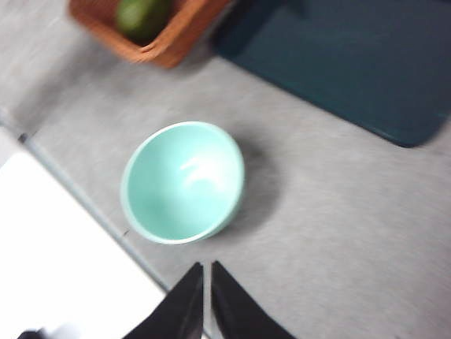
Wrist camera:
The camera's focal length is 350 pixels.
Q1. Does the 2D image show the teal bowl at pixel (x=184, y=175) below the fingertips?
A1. no

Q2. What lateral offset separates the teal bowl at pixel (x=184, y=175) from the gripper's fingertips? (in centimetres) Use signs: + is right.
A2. -2.3

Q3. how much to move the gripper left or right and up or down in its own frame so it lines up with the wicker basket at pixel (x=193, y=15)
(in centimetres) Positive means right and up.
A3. [-1.3, 10.6]

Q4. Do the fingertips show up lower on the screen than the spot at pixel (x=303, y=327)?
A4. no

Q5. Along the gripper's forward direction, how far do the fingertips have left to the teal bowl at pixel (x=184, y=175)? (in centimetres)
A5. 26.2

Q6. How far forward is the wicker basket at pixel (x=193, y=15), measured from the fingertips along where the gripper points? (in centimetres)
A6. 31.9

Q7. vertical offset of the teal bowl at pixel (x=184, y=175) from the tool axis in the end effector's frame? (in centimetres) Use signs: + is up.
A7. -5.5

